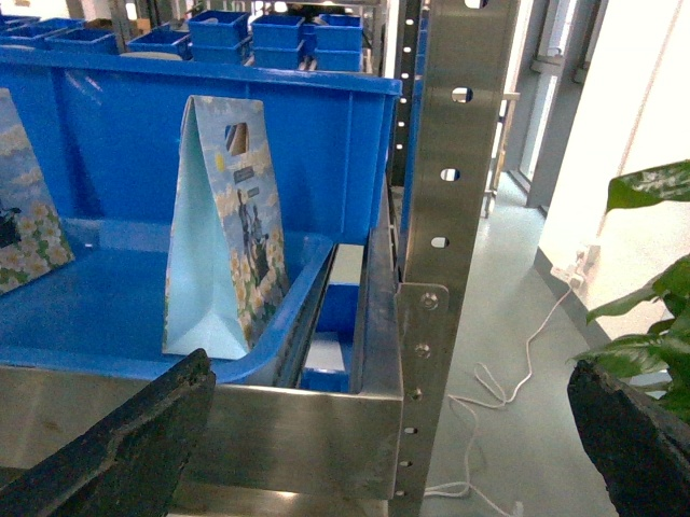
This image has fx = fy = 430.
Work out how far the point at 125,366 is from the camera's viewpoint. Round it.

The estimated depth of the point at 125,366 from the camera is 0.23 meters.

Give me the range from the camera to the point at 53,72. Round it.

The point at 53,72 lies at roughly 0.41 meters from the camera.

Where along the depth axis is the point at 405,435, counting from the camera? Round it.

The camera is separated from the point at 405,435 by 0.39 meters.

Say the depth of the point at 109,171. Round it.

The point at 109,171 is at a depth of 0.44 meters.

